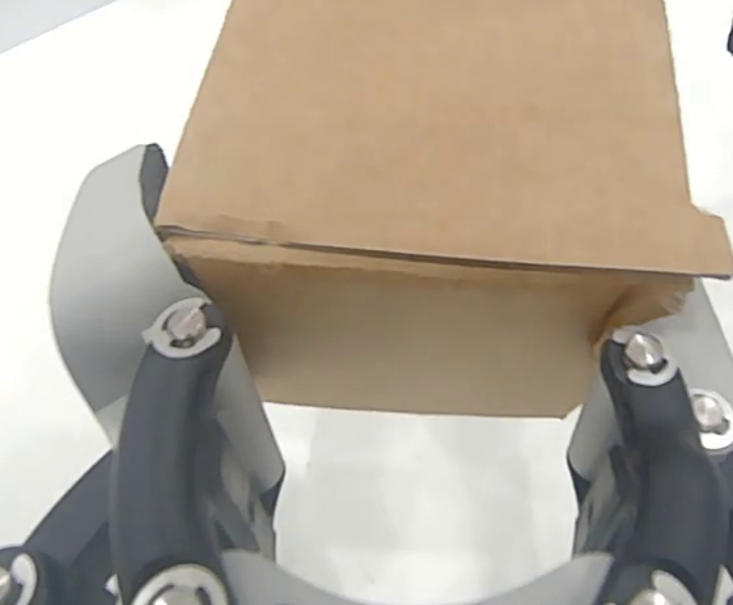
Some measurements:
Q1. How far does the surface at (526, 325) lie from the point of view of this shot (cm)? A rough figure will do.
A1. 10 centimeters.

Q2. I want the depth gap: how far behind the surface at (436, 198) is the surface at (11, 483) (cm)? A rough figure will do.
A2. 16 centimeters.

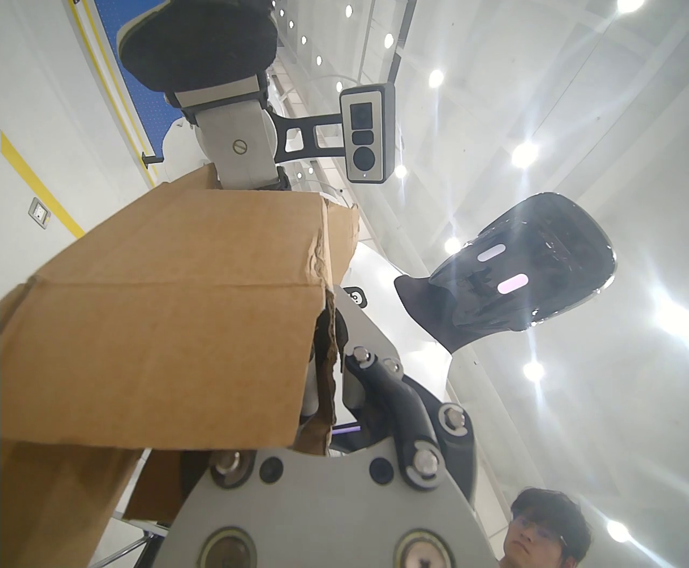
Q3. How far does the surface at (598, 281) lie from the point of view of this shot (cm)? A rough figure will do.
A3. 27 centimeters.

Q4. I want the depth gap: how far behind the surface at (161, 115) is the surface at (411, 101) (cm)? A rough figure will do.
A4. 239 centimeters.

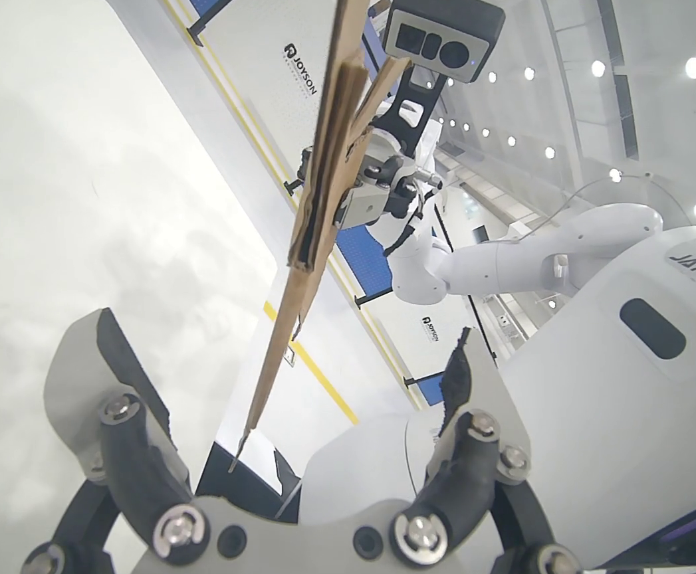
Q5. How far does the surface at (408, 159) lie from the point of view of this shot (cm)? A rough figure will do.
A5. 27 centimeters.

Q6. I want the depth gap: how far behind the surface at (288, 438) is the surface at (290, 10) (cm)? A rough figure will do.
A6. 95 centimeters.

